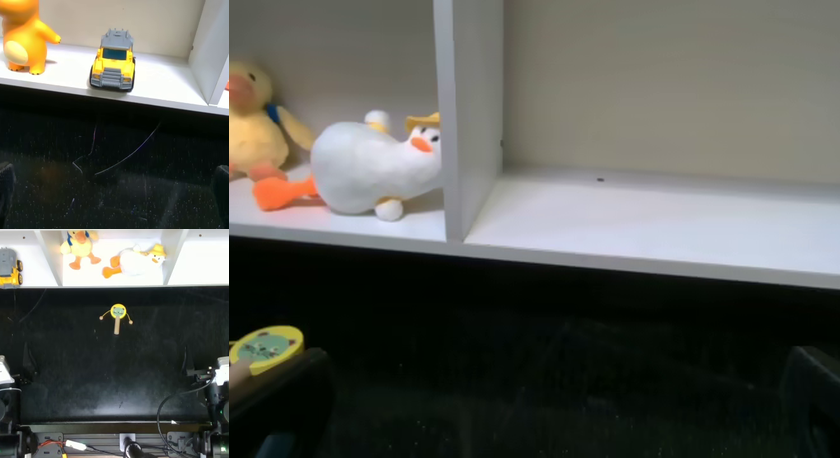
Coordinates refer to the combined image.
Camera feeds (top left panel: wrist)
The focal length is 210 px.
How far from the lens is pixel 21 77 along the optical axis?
313 mm

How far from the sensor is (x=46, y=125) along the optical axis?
0.368 meters

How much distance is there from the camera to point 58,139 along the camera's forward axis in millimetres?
343

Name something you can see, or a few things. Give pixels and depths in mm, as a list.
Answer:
- hard yellow toy truck [114, 60]: 278 mm

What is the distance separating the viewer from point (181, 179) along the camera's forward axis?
299mm

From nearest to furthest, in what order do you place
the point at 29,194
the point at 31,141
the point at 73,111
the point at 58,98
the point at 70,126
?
the point at 29,194, the point at 31,141, the point at 70,126, the point at 73,111, the point at 58,98

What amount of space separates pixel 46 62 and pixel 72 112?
0.107 metres

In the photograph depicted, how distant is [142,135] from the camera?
1.222ft

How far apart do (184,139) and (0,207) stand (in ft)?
1.100

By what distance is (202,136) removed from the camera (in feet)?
1.273

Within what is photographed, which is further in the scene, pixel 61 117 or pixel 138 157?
pixel 61 117

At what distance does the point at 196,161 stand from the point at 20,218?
263 millimetres

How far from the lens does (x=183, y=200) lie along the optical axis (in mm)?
271

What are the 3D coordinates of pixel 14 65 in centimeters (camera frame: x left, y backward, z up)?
(16.3, -32.4, 7.9)

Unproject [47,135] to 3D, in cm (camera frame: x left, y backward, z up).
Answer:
(11.4, -34.7, -3.6)

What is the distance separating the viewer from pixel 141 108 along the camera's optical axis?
0.443m

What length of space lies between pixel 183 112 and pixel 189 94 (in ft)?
0.442

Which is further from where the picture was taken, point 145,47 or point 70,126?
point 145,47
